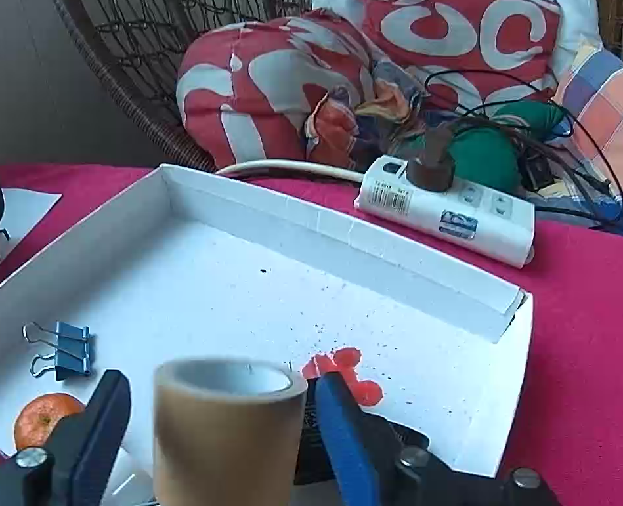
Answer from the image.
Comparing the tape roll at column 227, row 440 and the spot at column 470, row 62, the more distant object is the spot at column 470, row 62.
From where the picture was taken, the spot at column 374, row 249 is about 223 mm away.
Of the spot at column 171, row 11 and the spot at column 102, row 254, nearest the camera position is the spot at column 102, row 254.
Of the spot at column 469, row 38 and the spot at column 382, row 405, the more remote from the camera is the spot at column 469, row 38.
